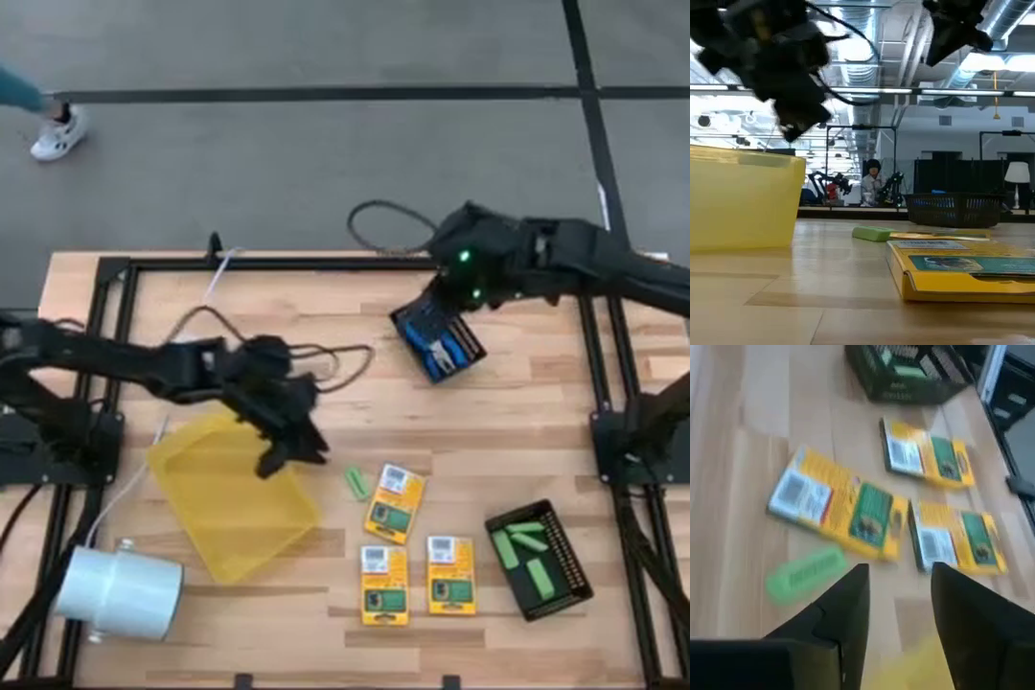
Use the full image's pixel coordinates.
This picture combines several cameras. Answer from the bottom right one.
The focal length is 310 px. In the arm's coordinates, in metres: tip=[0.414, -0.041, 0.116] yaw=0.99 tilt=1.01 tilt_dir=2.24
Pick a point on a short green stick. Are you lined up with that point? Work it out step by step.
Short green stick: pixel (806, 575)
Where the gripper would land if lowered vertically: (805, 645)
Error right in the picture ≈ -0.006 m
Error up in the picture ≈ 0.049 m
Picture right, in the arm's axes = (cos(yaw), sin(yaw)) = (cos(0.99), sin(0.99)) = (0.549, 0.836)
Picture up, in the arm's axes = (-sin(yaw), cos(yaw)) = (-0.836, 0.549)
Move = error right · picture right + error up · picture up = -0.006 · (0.549, 0.836) + 0.049 · (-0.836, 0.549) = (-0.044, 0.022) m
New position = tip + move = (0.414, -0.041) + (-0.044, 0.022) = (0.370, -0.019) m
Length of the move = √((-0.044)² + 0.022²) = 0.049 m
Lined up (within 0.02 m)? 0.049 ≥ 0.02, so no
